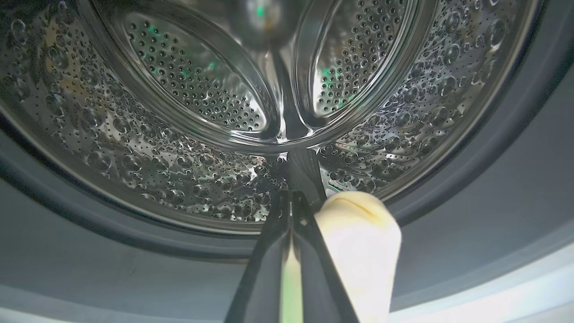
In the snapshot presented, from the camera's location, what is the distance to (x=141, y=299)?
0.147m

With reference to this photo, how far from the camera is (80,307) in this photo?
0.128 metres

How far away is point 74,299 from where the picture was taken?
0.413ft

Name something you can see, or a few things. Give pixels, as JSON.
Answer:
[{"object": "cream clothes", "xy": [359, 242]}, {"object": "grey gasket", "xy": [493, 201]}, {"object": "steel drum", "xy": [188, 80]}]

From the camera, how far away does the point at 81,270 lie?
134 mm
